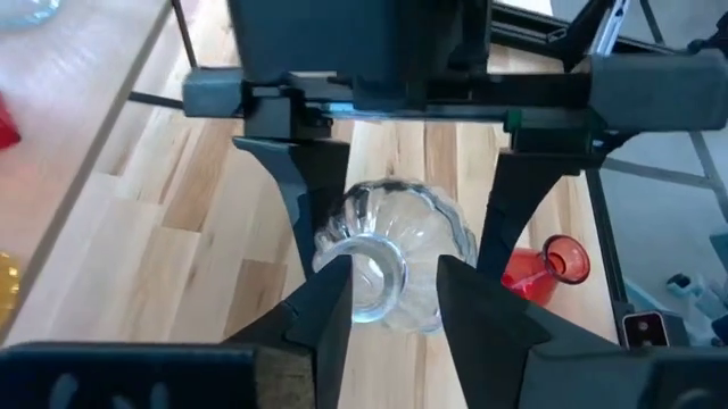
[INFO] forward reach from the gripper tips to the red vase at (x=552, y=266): 186mm.
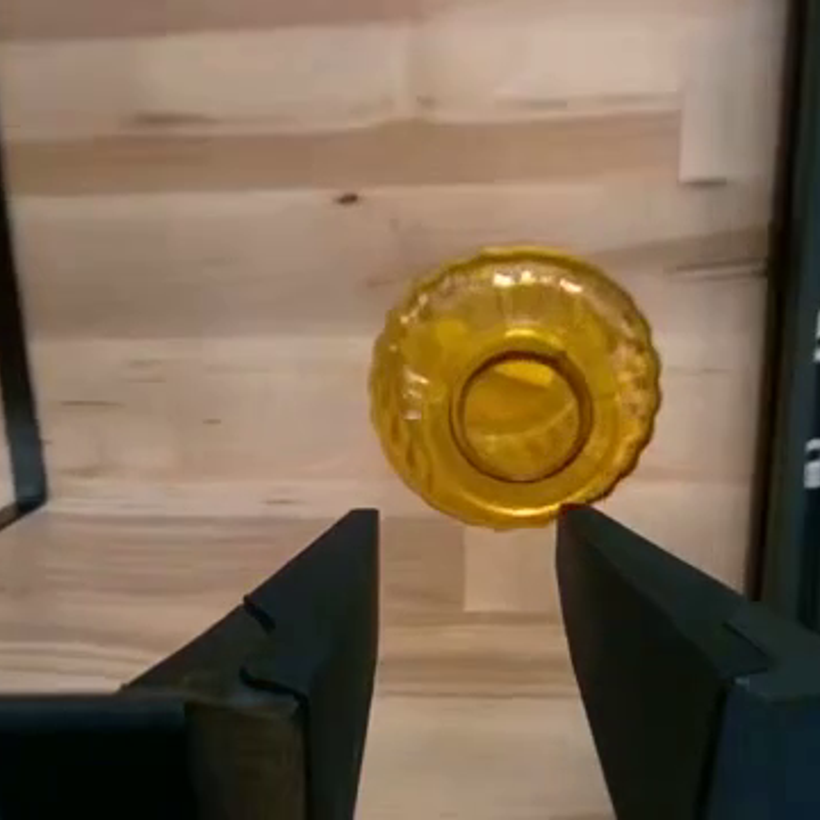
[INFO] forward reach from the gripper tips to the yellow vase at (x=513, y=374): 34mm.
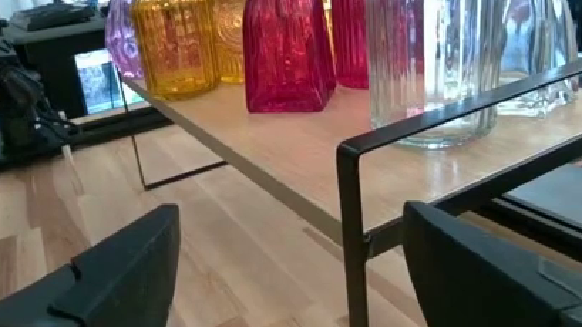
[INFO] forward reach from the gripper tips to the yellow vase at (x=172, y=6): 260mm.
